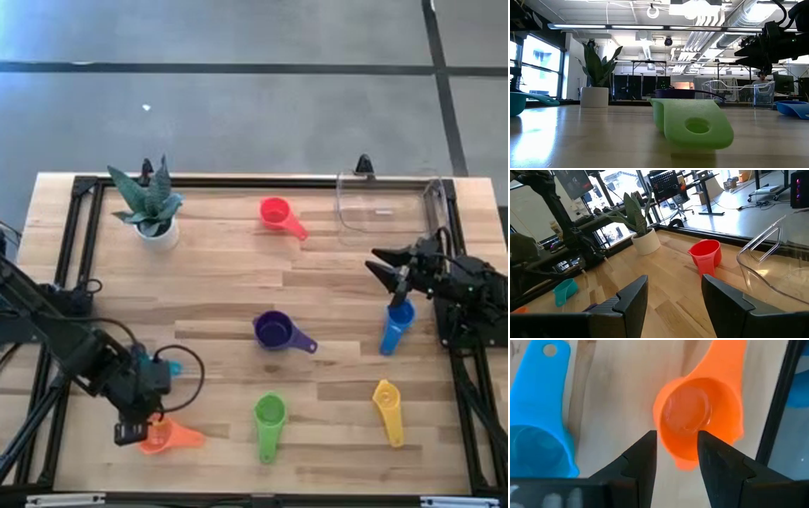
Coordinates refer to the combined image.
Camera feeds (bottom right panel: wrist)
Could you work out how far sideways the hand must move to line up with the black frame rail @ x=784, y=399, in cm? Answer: 15.2 to the right
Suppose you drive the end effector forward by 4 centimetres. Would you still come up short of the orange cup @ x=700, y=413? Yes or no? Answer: yes
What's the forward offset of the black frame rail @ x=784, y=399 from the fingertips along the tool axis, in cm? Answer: 14.9
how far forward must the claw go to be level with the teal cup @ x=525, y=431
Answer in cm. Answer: 6.2
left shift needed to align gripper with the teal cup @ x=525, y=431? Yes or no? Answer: yes
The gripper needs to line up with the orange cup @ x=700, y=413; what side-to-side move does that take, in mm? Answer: 31 to the right
